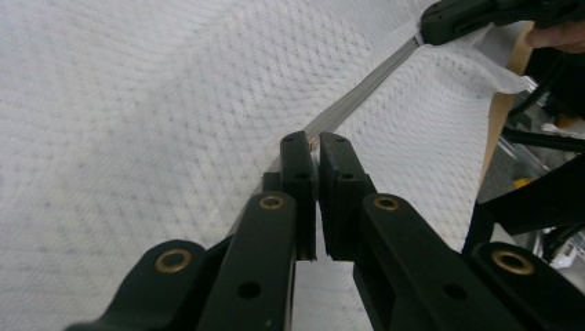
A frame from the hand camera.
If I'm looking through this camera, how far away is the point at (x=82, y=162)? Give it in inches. 4.7 inches
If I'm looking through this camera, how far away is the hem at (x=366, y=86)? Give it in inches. 7.3 inches
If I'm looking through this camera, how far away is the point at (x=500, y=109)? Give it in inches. 9.0 inches
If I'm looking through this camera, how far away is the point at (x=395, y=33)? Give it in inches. 8.3 inches
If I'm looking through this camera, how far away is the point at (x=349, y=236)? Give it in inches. 3.3 inches
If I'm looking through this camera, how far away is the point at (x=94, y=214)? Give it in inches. 4.6 inches
